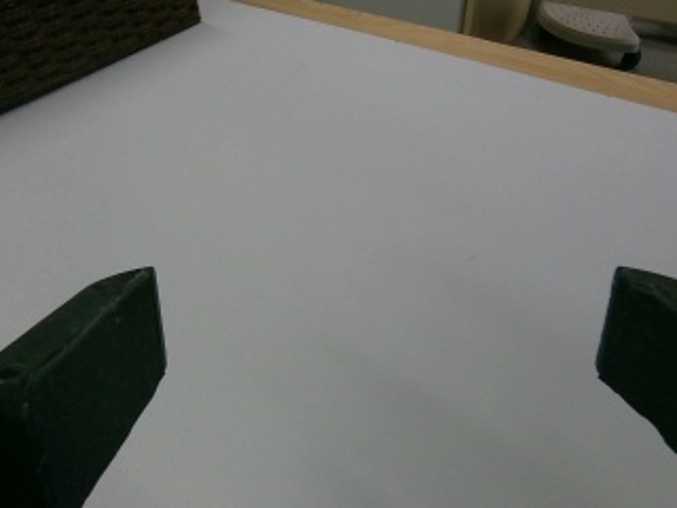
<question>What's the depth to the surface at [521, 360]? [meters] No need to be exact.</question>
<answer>0.21 meters</answer>
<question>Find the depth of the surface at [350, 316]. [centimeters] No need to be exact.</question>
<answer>23 centimeters</answer>
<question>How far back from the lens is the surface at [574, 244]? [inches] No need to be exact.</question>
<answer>10 inches</answer>
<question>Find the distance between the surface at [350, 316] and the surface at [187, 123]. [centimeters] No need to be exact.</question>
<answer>23 centimeters</answer>
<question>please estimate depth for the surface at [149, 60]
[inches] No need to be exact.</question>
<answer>18 inches</answer>
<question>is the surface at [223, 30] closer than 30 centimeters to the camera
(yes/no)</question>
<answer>no</answer>
